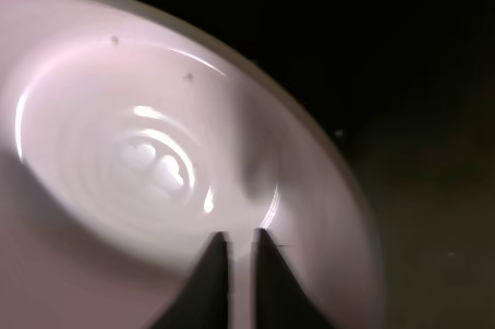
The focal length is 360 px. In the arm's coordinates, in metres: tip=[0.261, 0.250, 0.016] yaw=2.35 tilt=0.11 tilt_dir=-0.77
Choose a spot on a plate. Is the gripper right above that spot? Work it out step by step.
Plate: pixel (98, 139)
Where the gripper would land: (242, 206)
Error right in the picture ~ -0.048 m
Error up in the picture ~ 0.020 m
Picture right, in the arm's axes = (cos(yaw), sin(yaw)) = (cos(2.35), sin(2.35)) = (-0.703, 0.711)
Picture up, in the arm's axes = (-sin(yaw), cos(yaw)) = (-0.711, -0.703)
Move = error right * picture right + error up * picture up = -0.048 * (-0.703, 0.711) + 0.020 * (-0.711, -0.703) = (0.020, -0.048) m
Target = tip + move = (0.261, 0.250) + (0.020, -0.048) = (0.281, 0.202) m
Length of the move = sqrt(0.020**2 + (-0.048)**2) = 0.052 m
Lined up (within 0.02 m)? 0.052 >= 0.02, so no
